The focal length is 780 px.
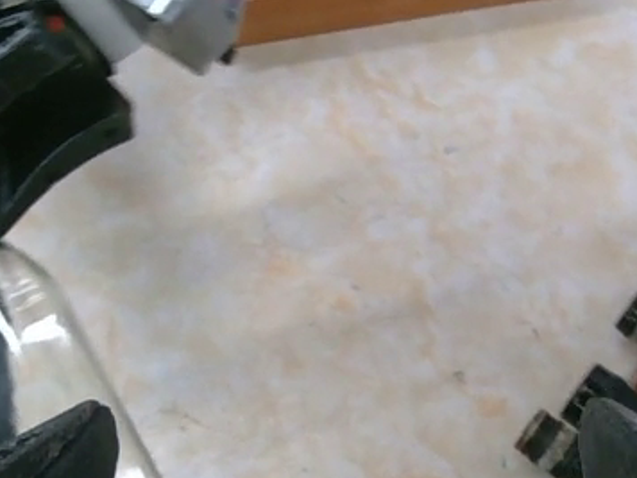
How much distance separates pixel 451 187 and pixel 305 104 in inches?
4.56

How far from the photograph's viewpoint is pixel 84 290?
1.644 ft

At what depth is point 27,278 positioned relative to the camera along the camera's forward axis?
0.947 ft

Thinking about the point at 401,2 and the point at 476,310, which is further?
the point at 401,2

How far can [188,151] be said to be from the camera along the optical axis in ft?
1.750

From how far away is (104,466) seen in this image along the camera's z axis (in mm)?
141

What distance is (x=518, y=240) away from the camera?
1.650 ft

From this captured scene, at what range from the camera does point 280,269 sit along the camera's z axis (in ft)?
1.645

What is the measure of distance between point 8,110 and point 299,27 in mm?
263

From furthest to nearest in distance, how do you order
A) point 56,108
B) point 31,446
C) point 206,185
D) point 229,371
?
point 206,185, point 229,371, point 56,108, point 31,446

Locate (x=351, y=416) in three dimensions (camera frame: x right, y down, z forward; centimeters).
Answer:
(2.1, 10.9, 46.6)

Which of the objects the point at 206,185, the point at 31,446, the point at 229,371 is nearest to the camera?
the point at 31,446

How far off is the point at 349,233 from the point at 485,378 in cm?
12.8

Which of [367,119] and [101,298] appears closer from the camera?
[101,298]

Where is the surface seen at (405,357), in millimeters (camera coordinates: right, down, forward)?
(55, 74, 478)

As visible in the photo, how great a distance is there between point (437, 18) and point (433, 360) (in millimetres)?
249

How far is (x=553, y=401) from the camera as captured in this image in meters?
0.464

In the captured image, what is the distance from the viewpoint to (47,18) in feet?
1.003

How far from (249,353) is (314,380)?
44mm

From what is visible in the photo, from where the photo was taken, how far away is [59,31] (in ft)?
1.013

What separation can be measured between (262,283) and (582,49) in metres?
0.282

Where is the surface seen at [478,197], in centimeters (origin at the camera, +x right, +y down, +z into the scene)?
(10.7, -2.7, 51.4)
